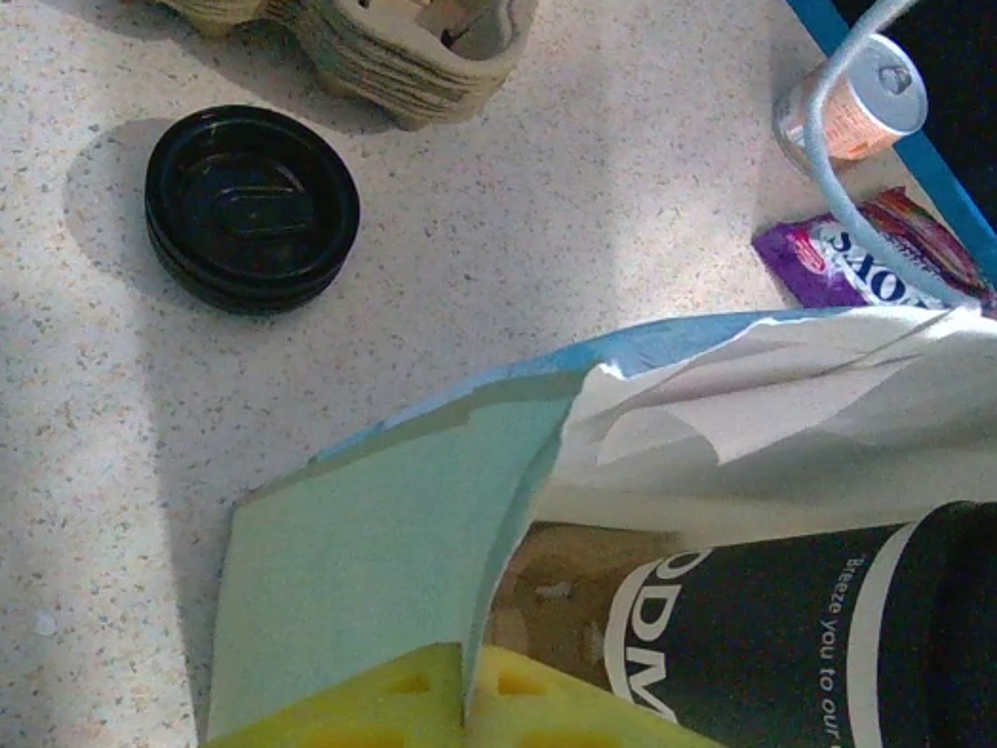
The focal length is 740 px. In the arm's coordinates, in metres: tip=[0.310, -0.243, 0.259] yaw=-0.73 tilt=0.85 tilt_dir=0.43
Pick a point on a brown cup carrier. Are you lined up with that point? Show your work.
Brown cup carrier: at (421, 37)
Going straight down, the gripper lands at: (238, 650)
Gap right in the picture ~ 0.050 m
Gap up in the picture ~ 0.257 m
Picture right, in the arm's axes = (cos(yaw), sin(yaw)) = (cos(-0.73), sin(-0.73)) = (0.745, -0.667)
Picture up, in the arm's axes = (-sin(yaw), cos(yaw)) = (0.667, 0.745)
Move = gap right * picture right + gap up * picture up = 0.050 * (0.745, -0.667) + 0.257 * (0.667, 0.745) = (0.209, 0.158) m
Target = tip + move = (0.310, -0.243) + (0.209, 0.158) = (0.519, -0.085) m
Length of the move = sqrt(0.209**2 + 0.158**2) = 0.262 m
Lined up (within 0.02 m)? 0.262 >= 0.02, so no
